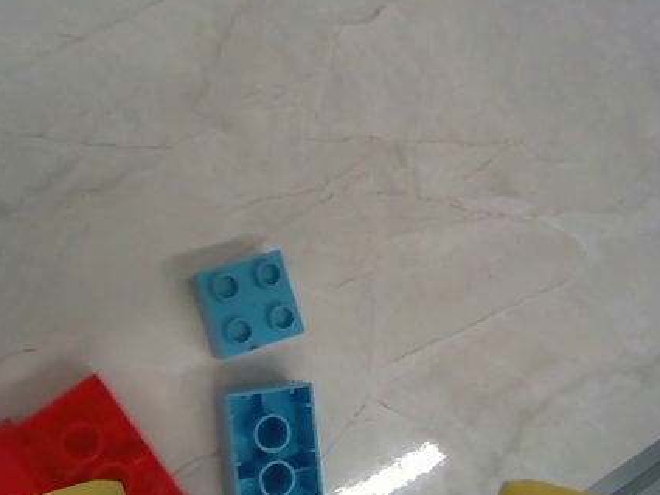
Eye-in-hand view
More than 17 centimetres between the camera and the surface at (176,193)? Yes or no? yes
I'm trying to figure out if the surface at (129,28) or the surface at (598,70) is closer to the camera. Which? the surface at (129,28)
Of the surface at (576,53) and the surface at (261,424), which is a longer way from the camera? the surface at (576,53)
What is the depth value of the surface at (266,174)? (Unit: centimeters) 24.4 centimetres
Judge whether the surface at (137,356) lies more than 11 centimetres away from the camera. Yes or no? yes
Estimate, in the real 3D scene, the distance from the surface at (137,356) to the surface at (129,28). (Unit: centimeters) 12.4 centimetres
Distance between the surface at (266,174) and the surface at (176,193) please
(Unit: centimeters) 3.7 centimetres
